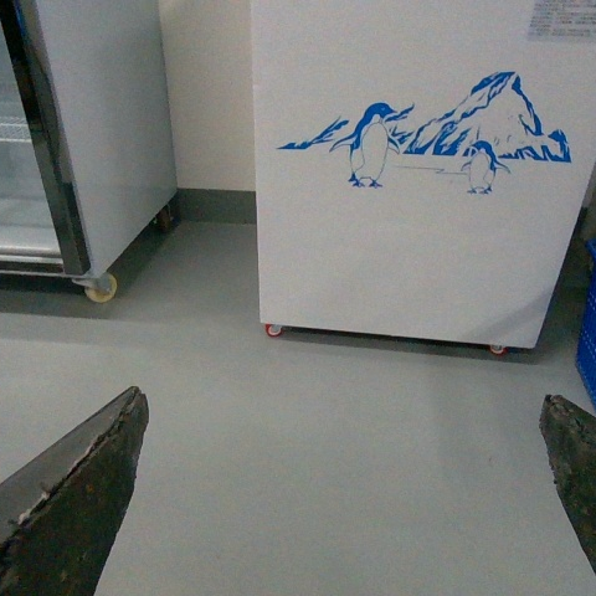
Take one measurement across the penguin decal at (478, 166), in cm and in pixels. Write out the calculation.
True size ≈ 6.3 cm
Edges: (467, 150), (491, 183)
Size in the image = √((491 - 467)² + (183 - 150)²) = 41 px
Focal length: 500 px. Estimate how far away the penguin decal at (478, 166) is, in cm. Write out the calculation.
Depth = focal length · true size / size in the image = 500 · 6.3 / 41 = 76.8 cm
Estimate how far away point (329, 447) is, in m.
0.77
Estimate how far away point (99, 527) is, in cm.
8.2
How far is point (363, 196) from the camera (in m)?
0.78
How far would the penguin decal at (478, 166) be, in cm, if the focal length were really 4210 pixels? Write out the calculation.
Depth = focal length · true size / size in the image = 4210 · 6.3 / 41 = 646.9 cm
